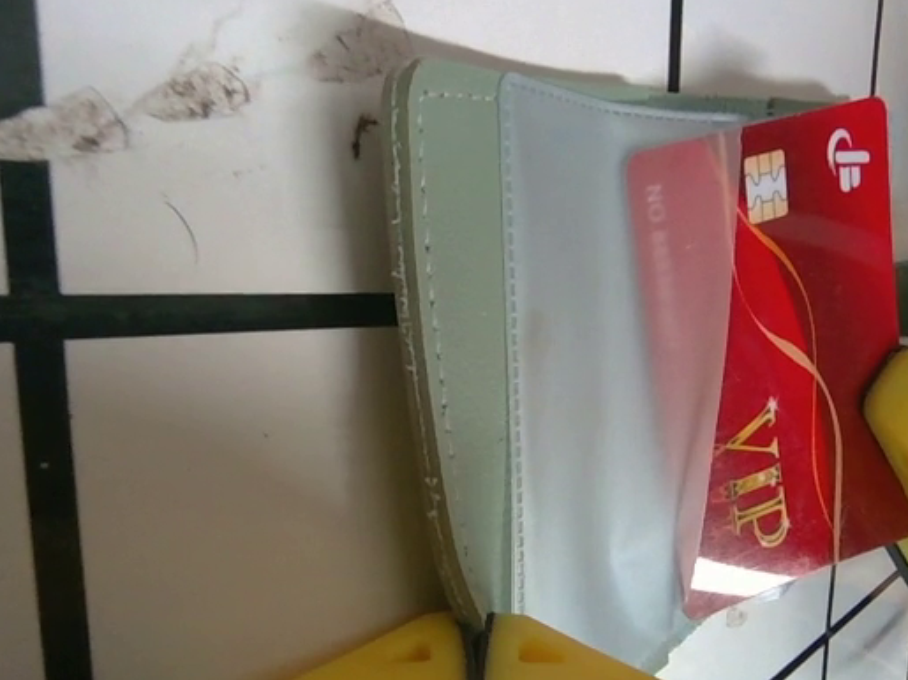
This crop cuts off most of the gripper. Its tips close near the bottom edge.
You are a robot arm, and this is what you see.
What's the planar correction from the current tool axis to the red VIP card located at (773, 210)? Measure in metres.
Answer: right by 0.050m, then up by 0.049m
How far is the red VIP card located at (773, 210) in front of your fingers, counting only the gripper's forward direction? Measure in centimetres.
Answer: 5.0cm
